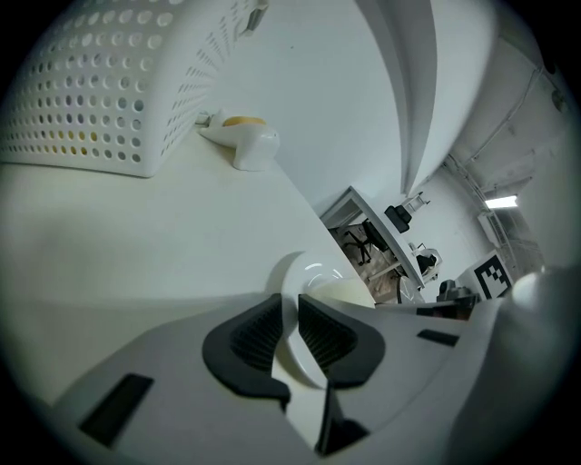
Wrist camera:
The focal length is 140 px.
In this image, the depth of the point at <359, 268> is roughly 184.8 cm.
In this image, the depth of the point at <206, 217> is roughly 12.2 cm.
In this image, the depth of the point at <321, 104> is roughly 38.2 cm.
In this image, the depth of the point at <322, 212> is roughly 124.3 cm.
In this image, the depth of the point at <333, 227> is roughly 193.4 cm.
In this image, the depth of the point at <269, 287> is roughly 11.7 cm.
